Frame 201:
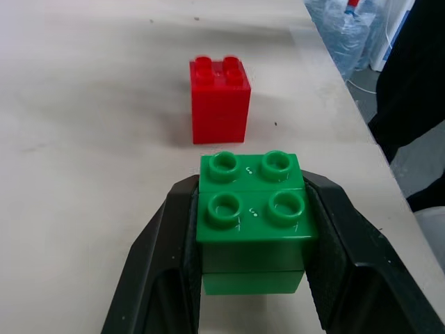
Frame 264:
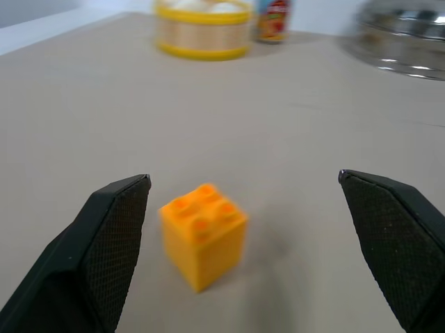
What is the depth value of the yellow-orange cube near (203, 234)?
~4.9 inches

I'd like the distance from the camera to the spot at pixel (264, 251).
~6.3 inches

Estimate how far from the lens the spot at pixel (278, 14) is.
~18.1 inches

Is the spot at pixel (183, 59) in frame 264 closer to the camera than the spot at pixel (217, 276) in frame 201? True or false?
False

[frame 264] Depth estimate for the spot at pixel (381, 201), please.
~3.0 inches

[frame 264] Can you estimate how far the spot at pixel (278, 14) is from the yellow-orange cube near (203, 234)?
~17.9 inches

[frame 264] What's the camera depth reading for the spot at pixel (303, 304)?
~5.3 inches

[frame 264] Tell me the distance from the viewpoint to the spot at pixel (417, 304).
~2.5 inches

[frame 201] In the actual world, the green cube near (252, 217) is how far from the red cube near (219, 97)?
~3.2 inches

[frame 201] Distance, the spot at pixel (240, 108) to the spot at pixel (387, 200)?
~3.6 inches

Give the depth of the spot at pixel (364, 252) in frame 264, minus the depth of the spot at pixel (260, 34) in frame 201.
-7.5 inches

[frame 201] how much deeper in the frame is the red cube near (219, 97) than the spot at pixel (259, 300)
~1.9 inches

